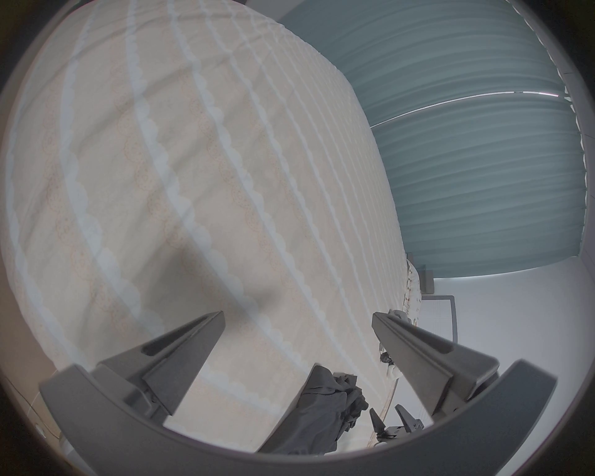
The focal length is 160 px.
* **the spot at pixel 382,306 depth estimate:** 53.3 cm
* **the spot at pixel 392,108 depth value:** 98.2 cm
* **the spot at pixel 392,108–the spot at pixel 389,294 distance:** 141.8 cm
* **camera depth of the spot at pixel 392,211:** 95.4 cm
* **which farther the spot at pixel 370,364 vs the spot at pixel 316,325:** the spot at pixel 370,364
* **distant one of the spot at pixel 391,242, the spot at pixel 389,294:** the spot at pixel 391,242
